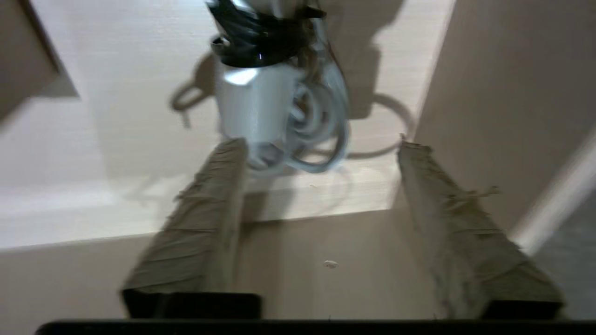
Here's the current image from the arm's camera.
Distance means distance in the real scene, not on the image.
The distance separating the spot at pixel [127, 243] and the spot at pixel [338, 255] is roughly 19.8 cm.
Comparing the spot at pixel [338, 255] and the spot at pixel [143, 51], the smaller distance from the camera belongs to the spot at pixel [143, 51].
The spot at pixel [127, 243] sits 27.9 cm from the camera.
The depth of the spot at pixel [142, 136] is 21.3 cm.
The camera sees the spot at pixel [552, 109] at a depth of 13.2 cm.
